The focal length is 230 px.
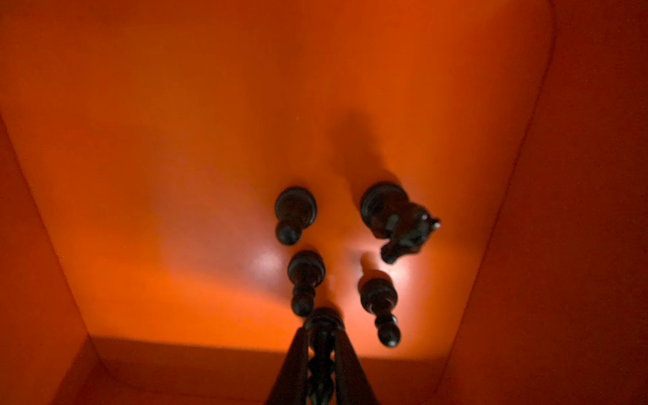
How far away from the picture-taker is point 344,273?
0.10m

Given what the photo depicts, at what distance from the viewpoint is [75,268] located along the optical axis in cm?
10.3

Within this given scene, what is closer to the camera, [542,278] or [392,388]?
[542,278]

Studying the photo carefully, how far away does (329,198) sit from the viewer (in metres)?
0.09

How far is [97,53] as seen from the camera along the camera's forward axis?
7.3 centimetres

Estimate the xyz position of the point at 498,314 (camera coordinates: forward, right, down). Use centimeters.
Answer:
(8.2, 6.5, 3.6)

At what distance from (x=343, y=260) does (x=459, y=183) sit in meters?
0.05

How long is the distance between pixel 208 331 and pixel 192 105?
0.10 metres

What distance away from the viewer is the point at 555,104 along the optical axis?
0.07 metres

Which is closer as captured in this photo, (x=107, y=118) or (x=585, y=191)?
(x=585, y=191)

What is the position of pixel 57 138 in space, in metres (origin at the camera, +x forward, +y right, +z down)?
(0.083, -0.096, -0.024)

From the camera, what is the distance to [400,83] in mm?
73

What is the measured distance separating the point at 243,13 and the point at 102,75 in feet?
0.17

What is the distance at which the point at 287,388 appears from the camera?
2.51 inches

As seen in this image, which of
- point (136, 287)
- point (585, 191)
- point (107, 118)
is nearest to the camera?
point (585, 191)

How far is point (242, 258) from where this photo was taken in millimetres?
97

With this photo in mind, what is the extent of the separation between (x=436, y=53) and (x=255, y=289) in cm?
10.6
